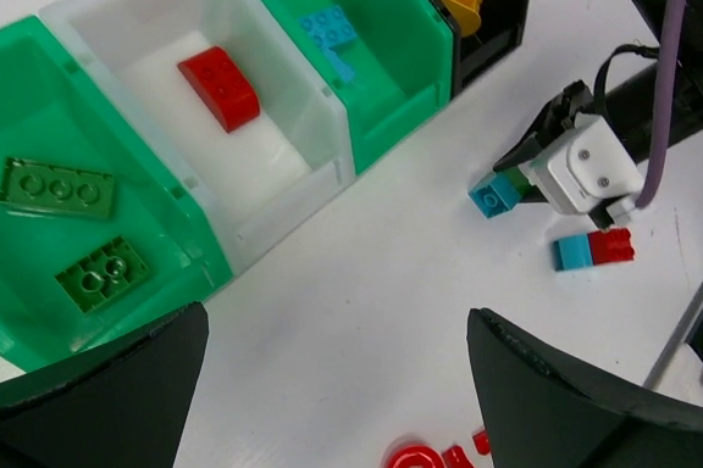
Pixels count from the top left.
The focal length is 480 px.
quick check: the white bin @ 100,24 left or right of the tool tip The answer is left.
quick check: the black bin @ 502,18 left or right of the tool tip The answer is right.
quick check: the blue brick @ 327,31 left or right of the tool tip The answer is left.
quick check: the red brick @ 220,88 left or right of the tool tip The answer is left.
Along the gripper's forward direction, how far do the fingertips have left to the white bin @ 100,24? Approx. 0.210 meters.
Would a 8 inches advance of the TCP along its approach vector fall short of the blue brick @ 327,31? Yes.
